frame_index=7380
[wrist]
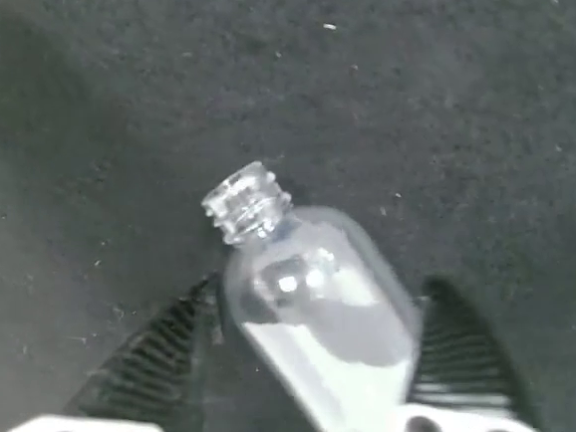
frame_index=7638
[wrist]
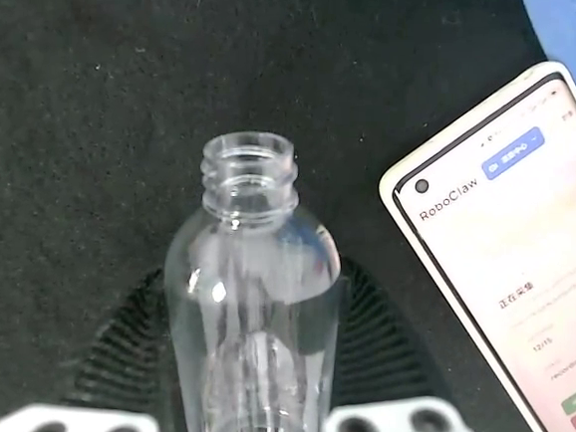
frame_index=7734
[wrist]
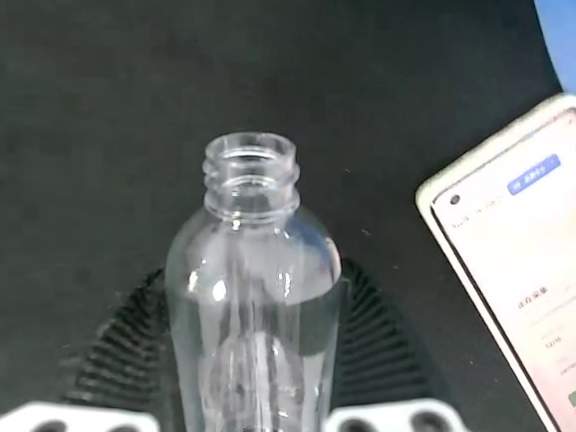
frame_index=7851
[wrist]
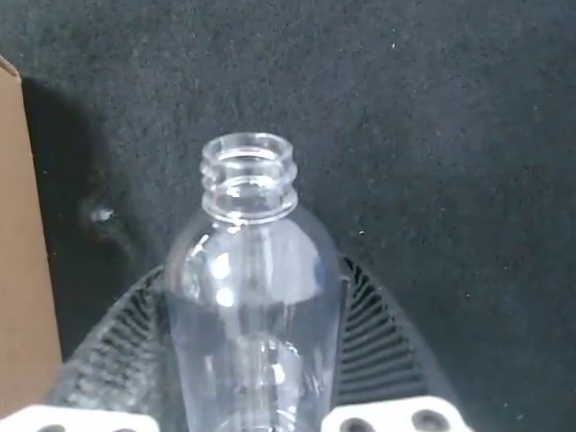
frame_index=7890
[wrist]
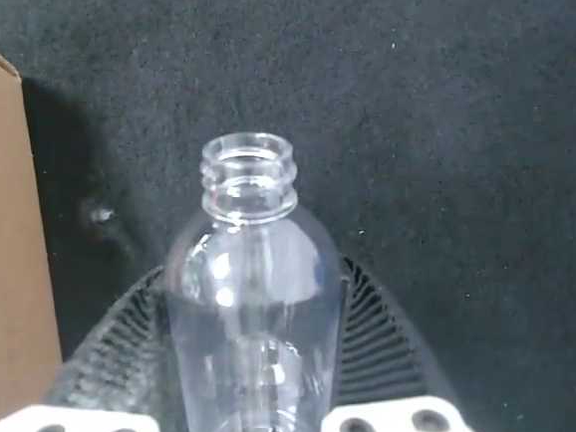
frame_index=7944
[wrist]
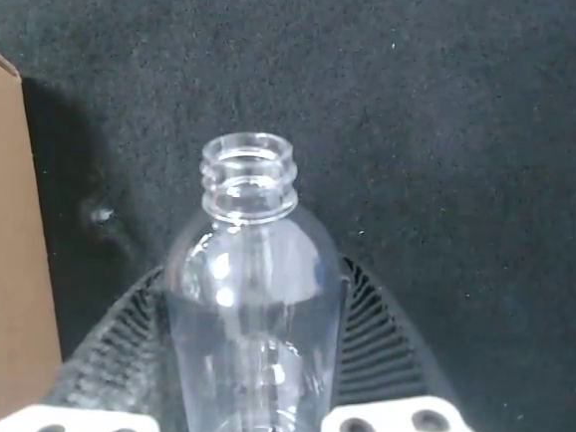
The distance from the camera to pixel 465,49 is 18.8 cm.
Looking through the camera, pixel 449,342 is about 17.2 cm away.
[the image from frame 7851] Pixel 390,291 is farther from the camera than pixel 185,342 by 6.5 cm.
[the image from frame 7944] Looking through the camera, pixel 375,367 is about 9.5 cm away.
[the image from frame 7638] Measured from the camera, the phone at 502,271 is 17.1 cm away.
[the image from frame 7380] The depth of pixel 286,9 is 11.2 cm.
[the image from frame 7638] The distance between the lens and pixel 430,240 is 16.6 cm.
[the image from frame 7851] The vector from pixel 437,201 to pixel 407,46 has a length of 6.6 cm.
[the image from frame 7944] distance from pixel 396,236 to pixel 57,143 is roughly 14.4 cm
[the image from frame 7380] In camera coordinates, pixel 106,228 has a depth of 13.9 cm.
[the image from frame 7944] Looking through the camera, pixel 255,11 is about 19.2 cm away.
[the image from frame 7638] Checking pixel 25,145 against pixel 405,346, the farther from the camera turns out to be pixel 25,145.
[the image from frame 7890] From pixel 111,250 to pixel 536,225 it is 16.7 cm.
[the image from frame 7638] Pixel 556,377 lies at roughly 18.4 cm from the camera.
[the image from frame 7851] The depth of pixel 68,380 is 8.5 cm.
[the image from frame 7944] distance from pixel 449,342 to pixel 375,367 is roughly 9.0 cm
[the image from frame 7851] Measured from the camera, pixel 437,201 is 18.0 cm away.
